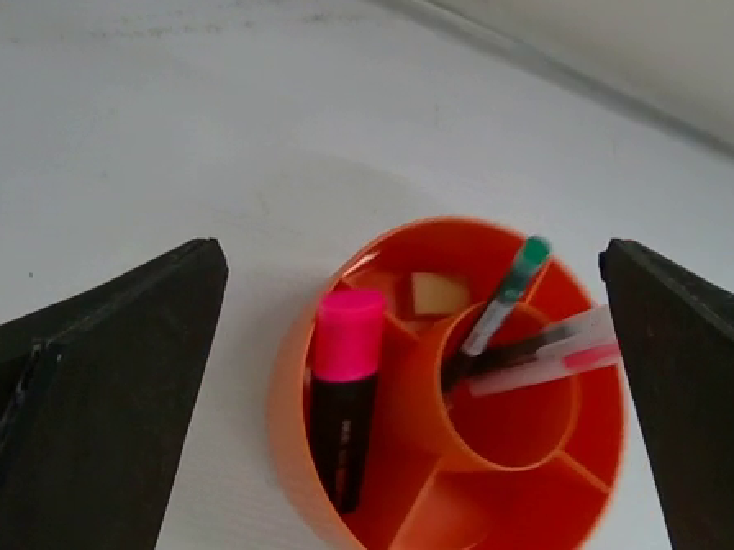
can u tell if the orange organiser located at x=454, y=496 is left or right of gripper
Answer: Right
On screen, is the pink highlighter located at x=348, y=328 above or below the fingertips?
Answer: Below
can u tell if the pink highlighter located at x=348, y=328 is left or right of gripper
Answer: Left
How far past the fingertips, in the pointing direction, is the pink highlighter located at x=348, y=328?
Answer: Approximately 27 millimetres
